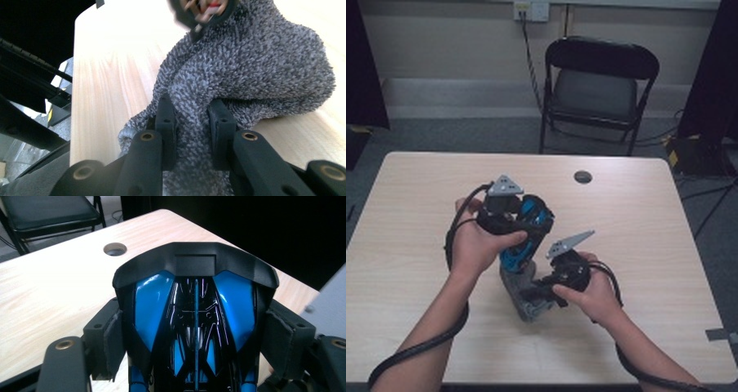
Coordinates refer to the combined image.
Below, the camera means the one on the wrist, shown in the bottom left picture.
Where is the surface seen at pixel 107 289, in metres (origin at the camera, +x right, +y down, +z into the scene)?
(-0.116, -0.008, 0.311)

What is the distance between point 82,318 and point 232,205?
87.3 cm

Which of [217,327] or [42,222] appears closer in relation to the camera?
[217,327]

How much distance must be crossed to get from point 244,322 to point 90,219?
1062 millimetres

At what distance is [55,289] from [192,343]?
0.30 m

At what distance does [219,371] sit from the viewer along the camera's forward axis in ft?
0.24

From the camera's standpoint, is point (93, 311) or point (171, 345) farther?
point (93, 311)

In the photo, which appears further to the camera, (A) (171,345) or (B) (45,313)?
(B) (45,313)

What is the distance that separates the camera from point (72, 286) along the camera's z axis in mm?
304

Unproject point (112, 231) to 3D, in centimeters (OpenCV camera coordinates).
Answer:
(-14.8, -15.2, 42.9)

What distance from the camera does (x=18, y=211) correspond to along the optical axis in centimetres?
83.7

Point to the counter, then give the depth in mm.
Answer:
[52,290], 293 mm

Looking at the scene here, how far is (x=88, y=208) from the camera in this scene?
0.95m

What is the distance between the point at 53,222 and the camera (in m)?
0.84

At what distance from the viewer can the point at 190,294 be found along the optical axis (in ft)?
0.24

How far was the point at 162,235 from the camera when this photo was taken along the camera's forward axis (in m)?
0.45

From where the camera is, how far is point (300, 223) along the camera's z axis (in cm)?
69.3

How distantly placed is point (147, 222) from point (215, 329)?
46.8cm
